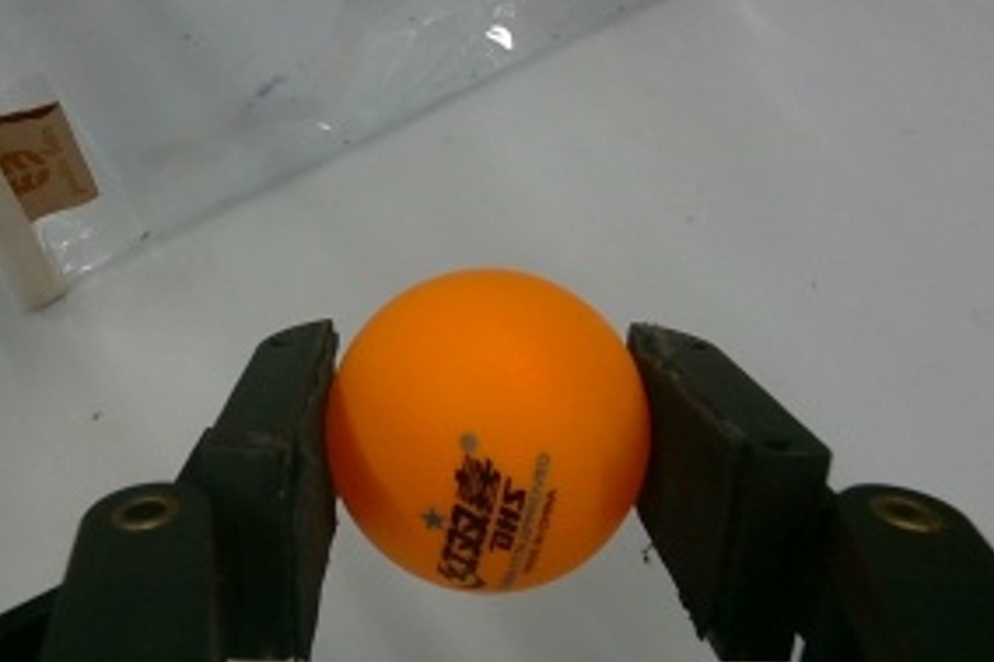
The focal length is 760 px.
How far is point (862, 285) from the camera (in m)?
0.205
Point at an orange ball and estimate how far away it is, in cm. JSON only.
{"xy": [488, 422], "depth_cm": 6.6}
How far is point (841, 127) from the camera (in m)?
0.230
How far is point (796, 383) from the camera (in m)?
0.192
